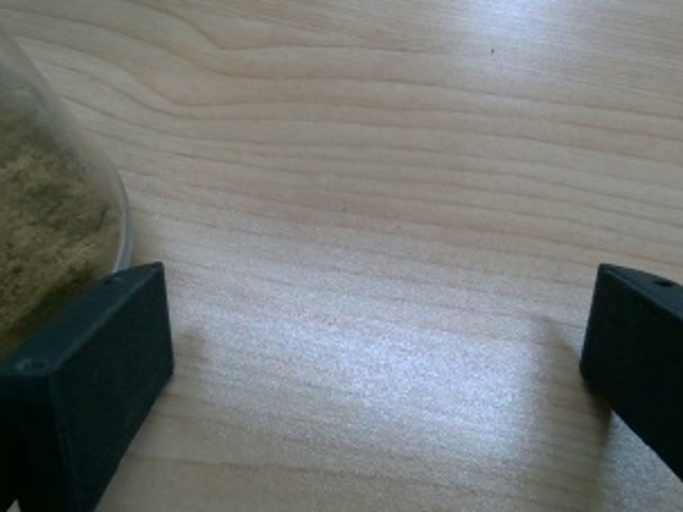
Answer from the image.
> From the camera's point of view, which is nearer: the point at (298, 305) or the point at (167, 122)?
the point at (298, 305)
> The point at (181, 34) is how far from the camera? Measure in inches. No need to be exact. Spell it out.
eight inches
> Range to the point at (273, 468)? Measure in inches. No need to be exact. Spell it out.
five inches
